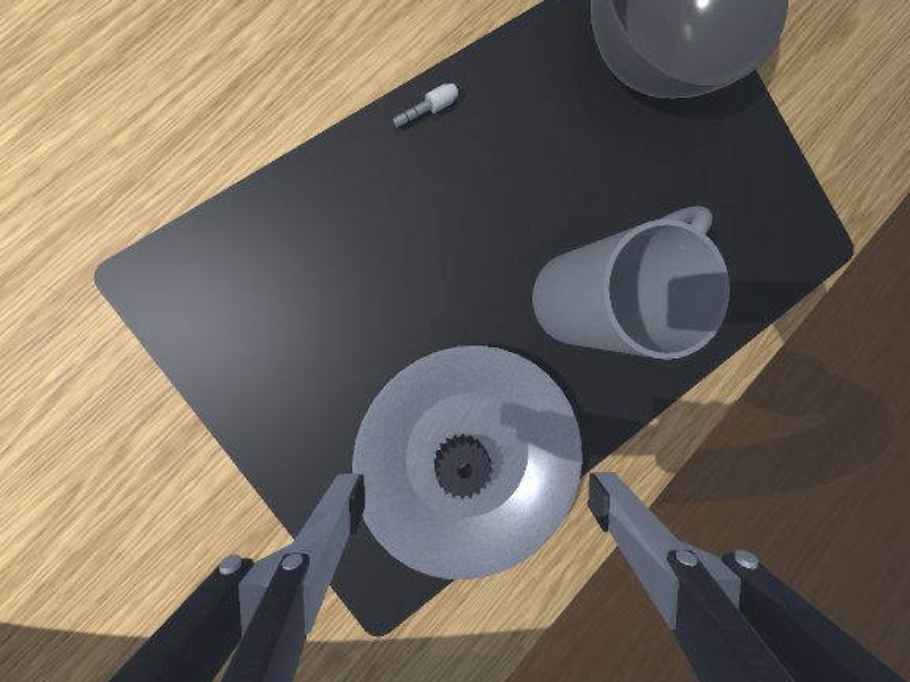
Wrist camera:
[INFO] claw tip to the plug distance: 25cm.
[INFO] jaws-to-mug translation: 13cm to the right; 7cm up; 13cm forward.
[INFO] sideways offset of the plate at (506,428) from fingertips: 3cm to the right.
